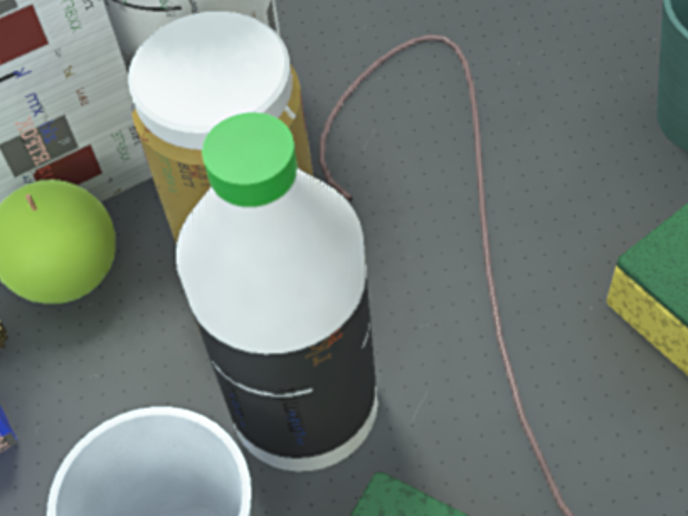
Distance from the spot at pixel x=256, y=268 to the spot at pixel x=327, y=205? Report lengths in centimetres. Format: JSON
Answer:
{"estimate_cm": 3.5}
Distance from the spot at pixel x=682, y=244 to the spot at pixel x=42, y=236? Report lengths in centimetres. Format: JSON
Answer:
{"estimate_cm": 29.9}
Distance from the spot at pixel x=295, y=493 to the spot at pixel x=120, y=39? Report lengths in centimetres. Format: JSON
Answer:
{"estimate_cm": 23.7}
What's the distance from my viewpoint to the spot at pixel x=295, y=493? Report lengths in centimetres. Format: JSON
Answer:
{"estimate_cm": 49.9}
Along the camera's depth axis, how much farther is the spot at pixel x=120, y=39 than the spot at pixel x=256, y=268? Report lengths in centimetres. Format: JSON
Answer:
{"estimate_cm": 16.6}
What is the depth value of the spot at pixel x=42, y=236? Report lengths in centimetres. Format: JSON
Answer:
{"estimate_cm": 52.0}
Give me the range from the camera to the spot at pixel x=327, y=205. Report lengths in centimetres. Format: JSON
Answer:
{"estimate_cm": 39.4}
